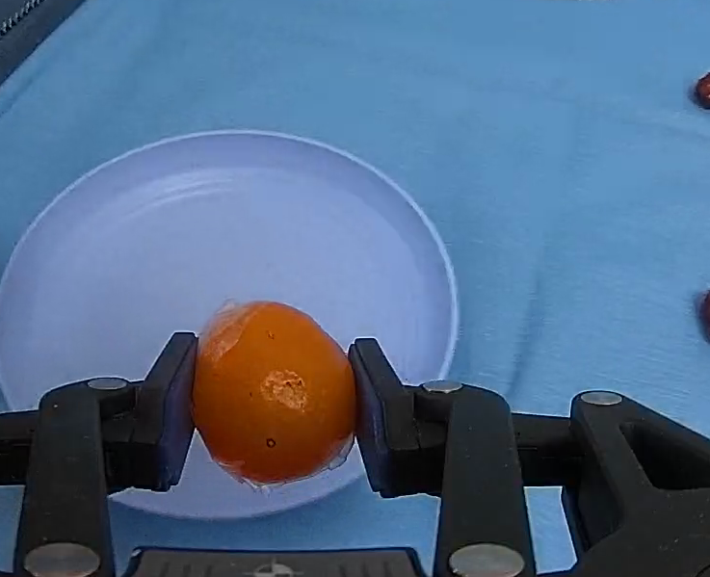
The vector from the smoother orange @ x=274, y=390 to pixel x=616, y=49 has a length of 40.8 cm.
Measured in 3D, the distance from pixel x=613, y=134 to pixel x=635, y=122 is 2.1 cm.
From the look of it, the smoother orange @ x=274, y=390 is 12.0 cm from the camera.
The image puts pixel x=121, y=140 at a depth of 37.7 cm.
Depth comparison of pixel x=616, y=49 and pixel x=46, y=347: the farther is pixel x=616, y=49.
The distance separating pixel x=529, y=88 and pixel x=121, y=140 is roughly 24.2 cm.
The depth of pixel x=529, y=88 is 41.6 cm.
